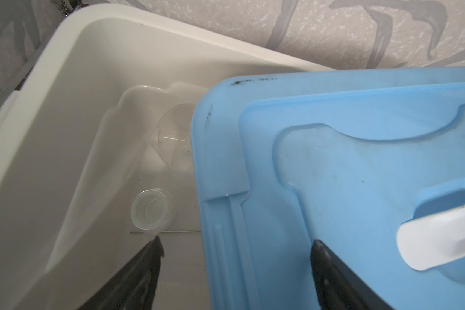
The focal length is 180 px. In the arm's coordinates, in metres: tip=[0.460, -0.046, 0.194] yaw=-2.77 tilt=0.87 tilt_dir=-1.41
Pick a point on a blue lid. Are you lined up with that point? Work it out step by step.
Blue lid: pixel (343, 153)
Where the gripper would land, going straight down: (233, 252)
Error right in the image ≈ 0.077 m
Error up in the image ≈ 0.055 m
Image right, in the arm's axes = (cos(yaw), sin(yaw)) = (cos(-2.77), sin(-2.77)) = (-0.932, -0.363)
Image up, in the arm's axes = (-sin(yaw), cos(yaw)) = (0.363, -0.932)
Move = error right × image right + error up × image up = 0.077 × (-0.932, -0.363) + 0.055 × (0.363, -0.932) = (-0.052, -0.079) m
Target = tip + move = (0.460, -0.046) + (-0.052, -0.079) = (0.408, -0.125) m
Distance to move = √((-0.052)² + (-0.079)²) = 0.095 m
Lined up (within 0.02 m)? 0.095 ≥ 0.02, so no
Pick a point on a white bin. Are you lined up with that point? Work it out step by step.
White bin: pixel (116, 11)
Where the gripper would land, going straight down: (233, 252)
Error right in the image ≈ -0.087 m
Error up in the image ≈ 0.152 m
Image right, in the arm's axes = (cos(yaw), sin(yaw)) = (cos(-2.77), sin(-2.77)) = (-0.932, -0.363)
Image up, in the arm's axes = (-sin(yaw), cos(yaw)) = (0.363, -0.932)
Move = error right × image right + error up × image up = -0.087 × (-0.932, -0.363) + 0.152 × (0.363, -0.932) = (0.136, -0.110) m
Target = tip + move = (0.460, -0.046) + (0.136, -0.110) = (0.596, -0.156) m
Distance to move = √(0.136² + (-0.110)²) = 0.175 m
Lined up (within 0.02 m)? 0.175 ≥ 0.02, so no
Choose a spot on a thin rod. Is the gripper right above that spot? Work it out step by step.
Thin rod: pixel (167, 232)
Where the gripper would land, going straight down: (233, 252)
Error right in the image ≈ -0.047 m
Error up in the image ≈ 0.006 m
Image right, in the arm's axes = (cos(yaw), sin(yaw)) = (cos(-2.77), sin(-2.77)) = (-0.932, -0.363)
Image up, in the arm's axes = (-sin(yaw), cos(yaw)) = (0.363, -0.932)
Move = error right × image right + error up × image up = -0.047 × (-0.932, -0.363) + 0.006 × (0.363, -0.932) = (0.046, 0.011) m
Target = tip + move = (0.460, -0.046) + (0.046, 0.011) = (0.506, -0.035) m
Distance to move = √(0.046² + 0.011²) = 0.047 m
Lined up (within 0.02 m)? 0.047 ≥ 0.02, so no
